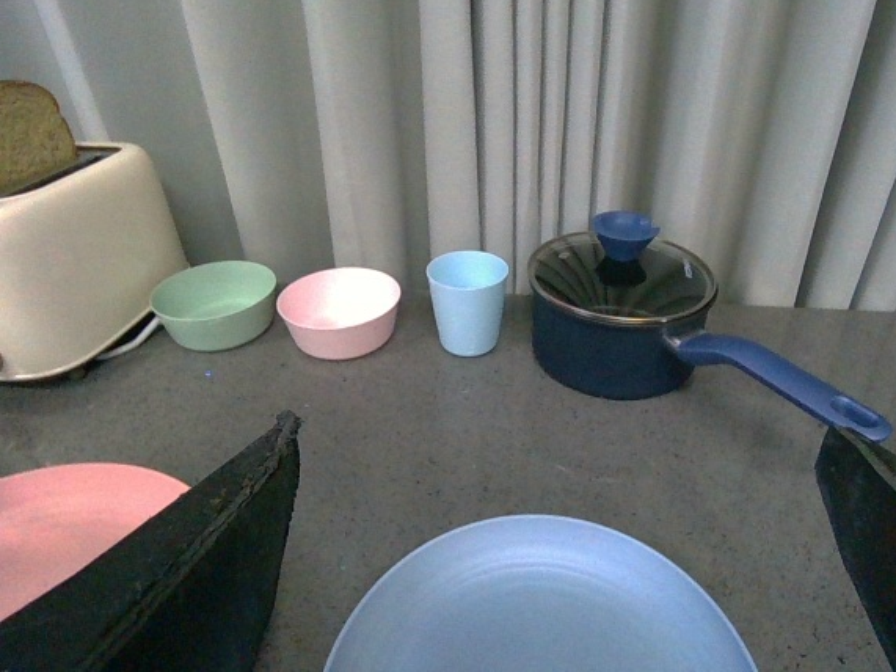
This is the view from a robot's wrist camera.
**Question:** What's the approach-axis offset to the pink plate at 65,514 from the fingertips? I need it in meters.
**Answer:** approximately 0.206 m

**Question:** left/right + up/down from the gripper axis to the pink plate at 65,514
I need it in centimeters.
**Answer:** left by 29.7 cm and down by 25.5 cm

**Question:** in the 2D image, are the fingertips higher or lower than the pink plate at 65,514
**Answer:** higher

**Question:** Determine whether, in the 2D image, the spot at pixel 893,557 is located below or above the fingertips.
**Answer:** below

